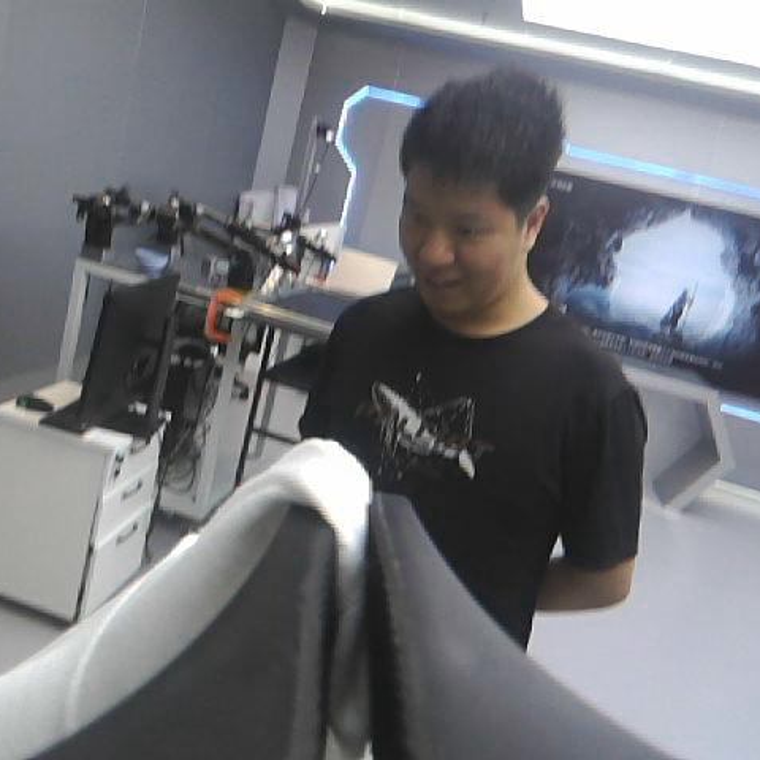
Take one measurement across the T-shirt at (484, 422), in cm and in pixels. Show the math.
Real span ≈ 50.0 cm
Edges: (359, 302), (625, 558)
Span in the image = sqrt((625 - 359)^2 + (558 - 302)^2) = 369 px
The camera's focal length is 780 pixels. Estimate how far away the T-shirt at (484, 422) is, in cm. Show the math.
Distance from the camera = focal length * real span / span in the image = 780 * 50.0 / 369 = 105.7 cm
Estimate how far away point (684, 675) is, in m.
3.123
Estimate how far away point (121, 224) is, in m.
3.366
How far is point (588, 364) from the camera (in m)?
1.021
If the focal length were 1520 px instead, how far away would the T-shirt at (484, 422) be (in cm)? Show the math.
Distance from the camera = focal length * real span / span in the image = 1520 * 50.0 / 369 = 206.0 cm
